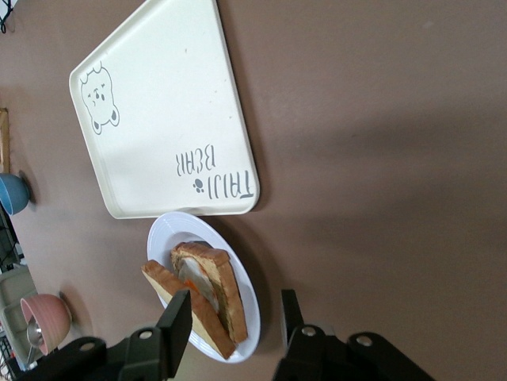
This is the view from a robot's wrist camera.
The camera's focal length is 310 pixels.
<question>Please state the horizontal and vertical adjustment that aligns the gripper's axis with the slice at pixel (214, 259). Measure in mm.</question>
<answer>Left: 34 millimeters / down: 37 millimeters</answer>
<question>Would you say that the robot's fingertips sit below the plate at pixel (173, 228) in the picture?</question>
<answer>Yes</answer>
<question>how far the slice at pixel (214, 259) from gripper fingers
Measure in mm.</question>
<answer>184 millimeters</answer>
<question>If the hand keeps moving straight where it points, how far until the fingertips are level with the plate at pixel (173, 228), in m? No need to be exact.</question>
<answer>0.25 meters</answer>
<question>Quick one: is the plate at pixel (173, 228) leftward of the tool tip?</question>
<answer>Yes</answer>
